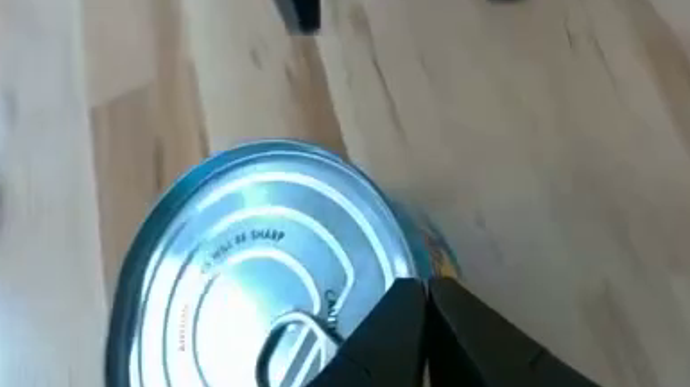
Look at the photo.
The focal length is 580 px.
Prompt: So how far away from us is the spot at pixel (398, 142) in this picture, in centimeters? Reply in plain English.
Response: In this image, the depth of the spot at pixel (398, 142) is roughly 17.3 cm.

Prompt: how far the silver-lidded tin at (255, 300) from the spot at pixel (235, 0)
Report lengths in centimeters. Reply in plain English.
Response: A straight line from the silver-lidded tin at (255, 300) to the spot at pixel (235, 0) would be 12.6 cm long.

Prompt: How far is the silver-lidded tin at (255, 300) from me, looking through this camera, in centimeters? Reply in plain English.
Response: The silver-lidded tin at (255, 300) appears at a camera distance of 12.7 cm.

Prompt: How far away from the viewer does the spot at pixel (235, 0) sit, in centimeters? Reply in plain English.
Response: In camera coordinates, the spot at pixel (235, 0) has a depth of 21.0 cm.

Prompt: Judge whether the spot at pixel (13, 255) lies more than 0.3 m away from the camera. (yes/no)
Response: no

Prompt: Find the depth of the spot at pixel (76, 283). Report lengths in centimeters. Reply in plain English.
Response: The distance between the lens and the spot at pixel (76, 283) is 19.3 cm.

